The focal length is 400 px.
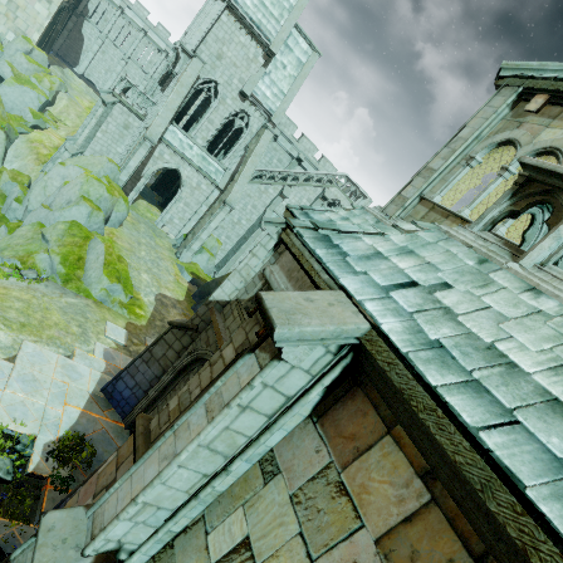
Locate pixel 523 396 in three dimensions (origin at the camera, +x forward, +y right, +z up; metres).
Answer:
(3.12, 1.80, -0.87)

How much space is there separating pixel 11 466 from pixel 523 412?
411 inches

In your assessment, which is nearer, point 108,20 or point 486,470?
point 486,470

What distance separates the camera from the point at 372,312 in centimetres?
406

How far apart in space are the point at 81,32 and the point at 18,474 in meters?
63.5

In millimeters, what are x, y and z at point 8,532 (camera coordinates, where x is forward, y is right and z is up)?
(7641, -5697, -5234)

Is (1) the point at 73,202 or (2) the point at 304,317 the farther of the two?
(1) the point at 73,202

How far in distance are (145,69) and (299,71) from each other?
3686 cm

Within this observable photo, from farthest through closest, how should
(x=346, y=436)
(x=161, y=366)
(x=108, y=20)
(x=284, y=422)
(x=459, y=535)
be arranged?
1. (x=108, y=20)
2. (x=161, y=366)
3. (x=284, y=422)
4. (x=346, y=436)
5. (x=459, y=535)

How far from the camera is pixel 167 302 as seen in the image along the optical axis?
2303 centimetres

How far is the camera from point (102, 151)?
30191mm

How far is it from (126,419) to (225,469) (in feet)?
30.5

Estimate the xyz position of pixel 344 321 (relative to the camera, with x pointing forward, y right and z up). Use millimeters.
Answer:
(3989, 610, -399)

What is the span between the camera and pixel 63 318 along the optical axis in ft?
47.8

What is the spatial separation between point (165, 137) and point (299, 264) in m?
27.9

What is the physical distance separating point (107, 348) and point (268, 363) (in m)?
12.9

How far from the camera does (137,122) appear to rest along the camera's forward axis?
98.6 ft

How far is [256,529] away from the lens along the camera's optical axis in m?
4.01

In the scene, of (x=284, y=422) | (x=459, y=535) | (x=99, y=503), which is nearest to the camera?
(x=459, y=535)

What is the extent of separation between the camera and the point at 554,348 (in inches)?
139

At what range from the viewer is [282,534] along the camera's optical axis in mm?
3788

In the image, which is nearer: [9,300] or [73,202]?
[9,300]

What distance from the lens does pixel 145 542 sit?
186 inches
